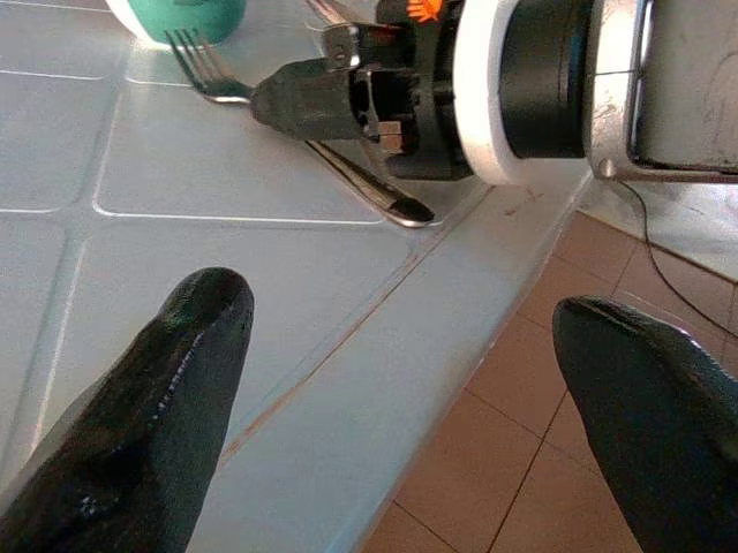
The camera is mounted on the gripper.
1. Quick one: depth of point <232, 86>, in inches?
about 9.3 inches
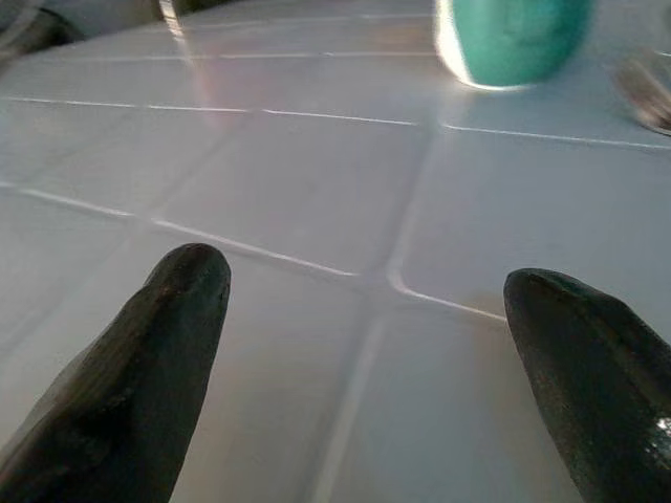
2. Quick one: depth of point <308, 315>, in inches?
about 5.1 inches
